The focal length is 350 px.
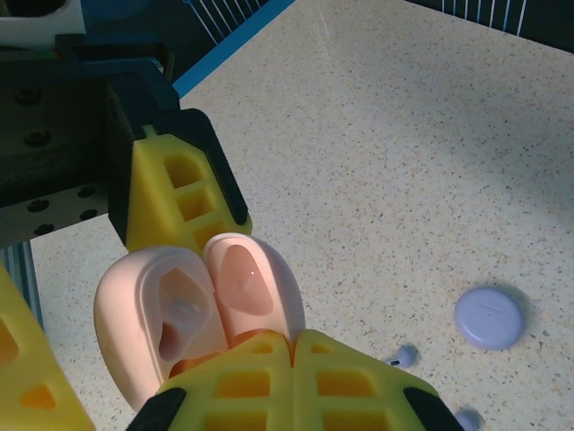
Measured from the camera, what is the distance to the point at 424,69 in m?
0.438

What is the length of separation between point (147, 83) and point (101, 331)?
0.245ft

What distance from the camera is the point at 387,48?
0.480 metres

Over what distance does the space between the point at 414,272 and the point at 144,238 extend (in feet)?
0.907

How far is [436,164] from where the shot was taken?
0.372 metres

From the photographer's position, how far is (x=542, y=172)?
326mm

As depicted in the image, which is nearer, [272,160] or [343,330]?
[343,330]

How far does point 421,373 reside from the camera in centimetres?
29.1

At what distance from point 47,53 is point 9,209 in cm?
5.1

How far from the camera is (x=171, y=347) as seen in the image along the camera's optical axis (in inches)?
3.21

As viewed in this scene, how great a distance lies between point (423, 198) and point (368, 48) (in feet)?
0.851

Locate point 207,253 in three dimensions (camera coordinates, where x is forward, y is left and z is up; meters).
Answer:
(0.091, 0.021, -0.009)

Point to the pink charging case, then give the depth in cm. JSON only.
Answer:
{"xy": [194, 310], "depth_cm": 8.6}

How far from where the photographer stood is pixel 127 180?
11.0 cm

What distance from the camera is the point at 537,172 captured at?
328mm

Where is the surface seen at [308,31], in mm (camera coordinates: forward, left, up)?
(568, -34, 304)

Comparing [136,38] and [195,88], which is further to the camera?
[195,88]

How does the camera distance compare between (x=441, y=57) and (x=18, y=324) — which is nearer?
(x=18, y=324)
